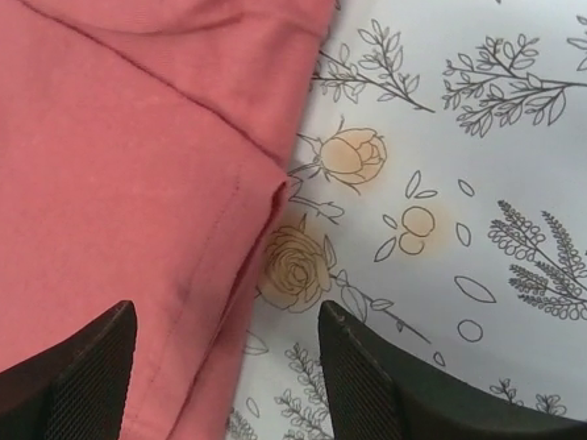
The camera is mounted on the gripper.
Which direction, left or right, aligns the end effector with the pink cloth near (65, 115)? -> left
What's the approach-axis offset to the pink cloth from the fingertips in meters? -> 0.075
